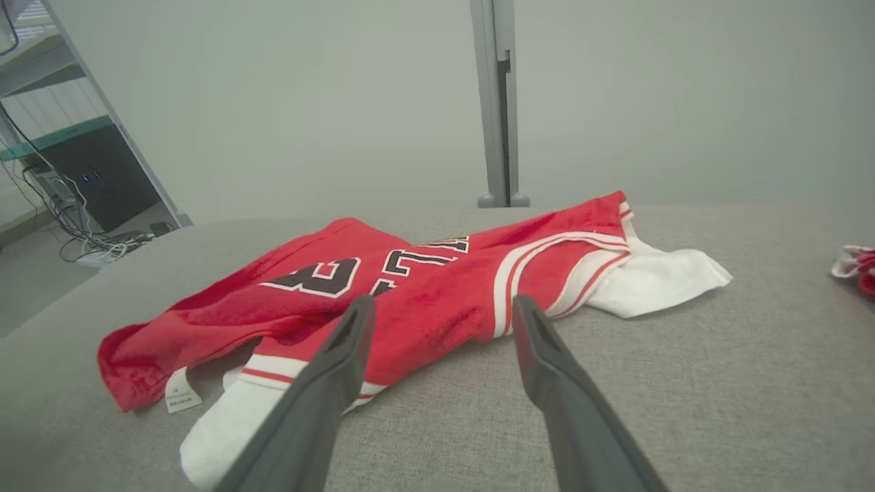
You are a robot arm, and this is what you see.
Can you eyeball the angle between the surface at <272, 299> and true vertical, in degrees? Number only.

51

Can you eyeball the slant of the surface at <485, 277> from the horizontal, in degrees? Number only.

13

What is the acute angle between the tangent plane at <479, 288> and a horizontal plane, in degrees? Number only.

14

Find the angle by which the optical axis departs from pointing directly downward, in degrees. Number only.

61

